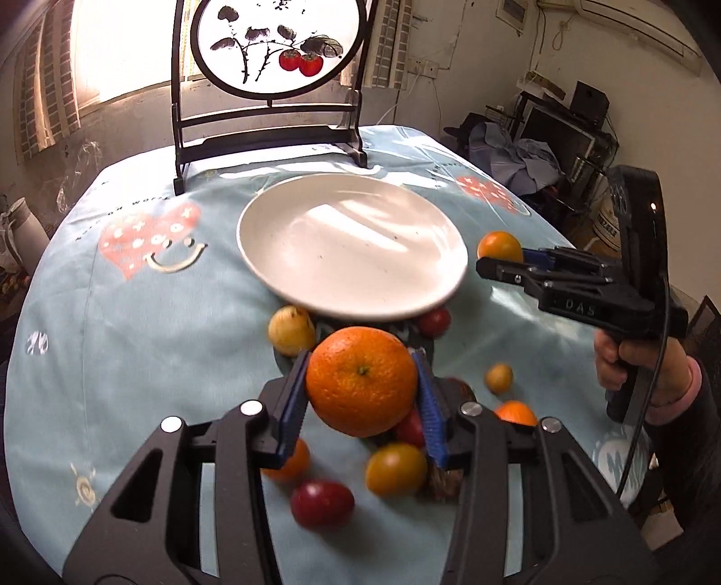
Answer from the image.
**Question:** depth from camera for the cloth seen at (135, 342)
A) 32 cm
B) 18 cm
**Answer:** B) 18 cm

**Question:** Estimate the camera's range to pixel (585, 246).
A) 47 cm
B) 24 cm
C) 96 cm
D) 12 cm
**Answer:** C) 96 cm

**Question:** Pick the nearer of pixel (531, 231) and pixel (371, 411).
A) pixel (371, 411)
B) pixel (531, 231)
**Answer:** A) pixel (371, 411)

